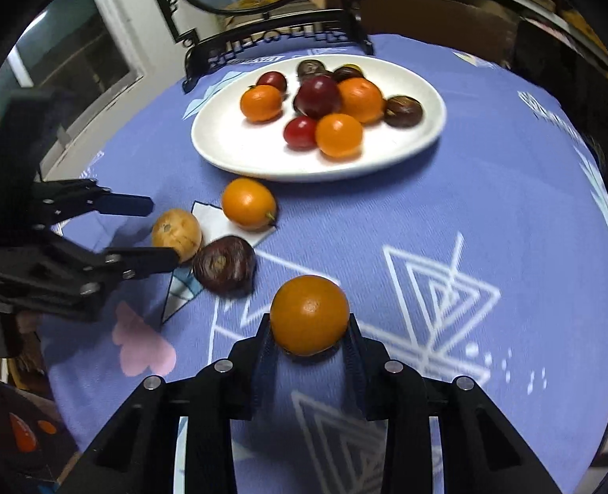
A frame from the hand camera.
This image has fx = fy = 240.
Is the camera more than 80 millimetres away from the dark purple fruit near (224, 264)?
yes

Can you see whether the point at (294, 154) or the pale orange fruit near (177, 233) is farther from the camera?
the point at (294, 154)

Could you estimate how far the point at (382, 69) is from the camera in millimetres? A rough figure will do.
237 millimetres

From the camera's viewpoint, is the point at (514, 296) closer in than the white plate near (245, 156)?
yes

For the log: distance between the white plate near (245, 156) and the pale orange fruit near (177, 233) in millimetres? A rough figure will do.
98 millimetres

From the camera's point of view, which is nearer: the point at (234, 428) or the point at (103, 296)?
the point at (103, 296)

